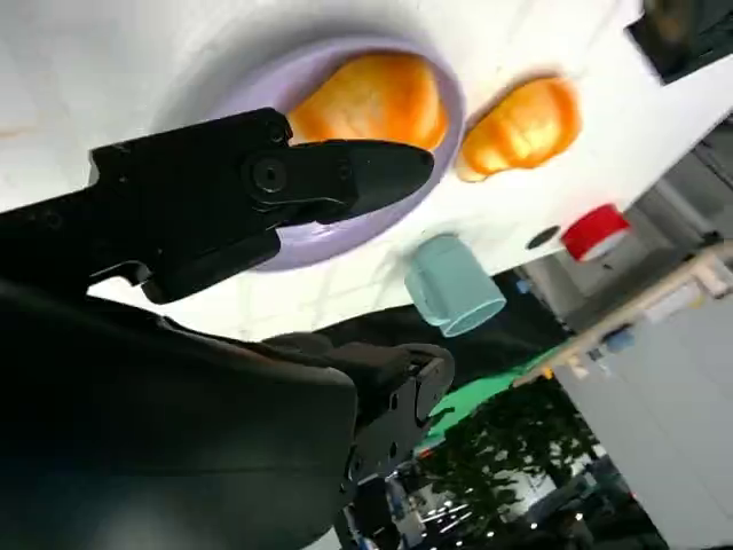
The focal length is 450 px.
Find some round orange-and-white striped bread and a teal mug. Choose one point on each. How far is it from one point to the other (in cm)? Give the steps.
Round orange-and-white striped bread: at (371, 101), depth ≈ 24.8 cm
Teal mug: at (452, 280), depth ≈ 50.9 cm
Difference across the image ≈ 13.7 cm
Depth difference = 50.9 − 24.8 = 26.1 cm
Straight-line distance = √(difference across the image² + depth difference²) = √(13.7² + 26.1²) = 29.5 cm
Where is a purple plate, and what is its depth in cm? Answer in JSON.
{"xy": [247, 89], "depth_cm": 21.4}
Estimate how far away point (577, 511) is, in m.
4.230
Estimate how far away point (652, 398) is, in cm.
192.9
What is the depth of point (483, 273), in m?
0.527
